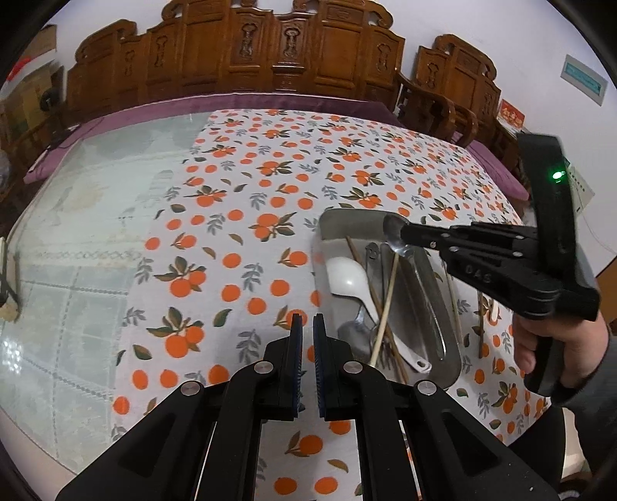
please estimate depth for the orange-print tablecloth at (250, 216)
About 0.312 meters.
please estimate depth for the spot at (335, 395)
About 0.069 meters.
please estimate depth for the metal spoon at (353, 333)
About 0.236 meters.
